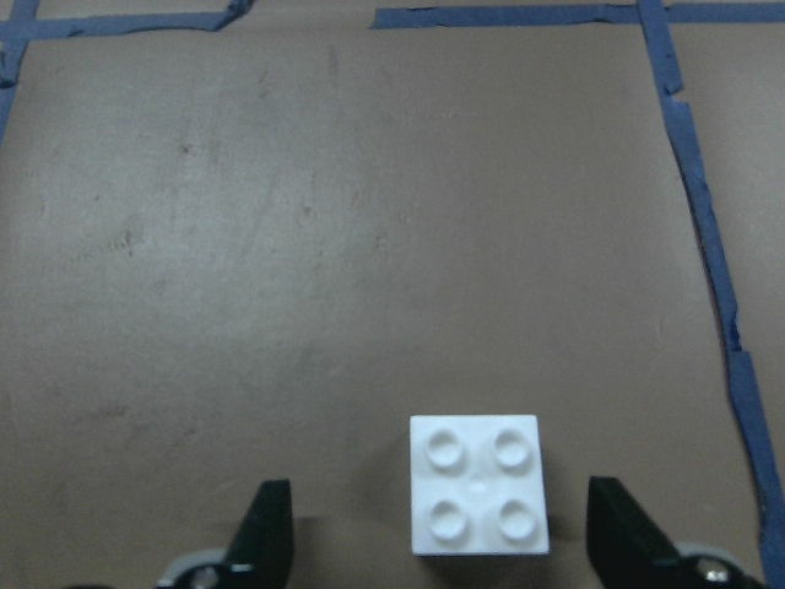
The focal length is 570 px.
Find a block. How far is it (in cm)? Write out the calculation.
Pixel: (478, 491)
Edge pixels: (478, 416), (480, 554)
Span in pixels = sqrt((480 - 478)^2 + (554 - 416)^2) = 138 px
True span ≈ 3.1 cm
Distance = focal length * true span / span in pixels = 570 * 3.1 / 138 = 12.8 cm
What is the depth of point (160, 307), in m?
0.176
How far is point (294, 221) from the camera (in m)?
0.186
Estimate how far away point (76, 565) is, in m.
0.150
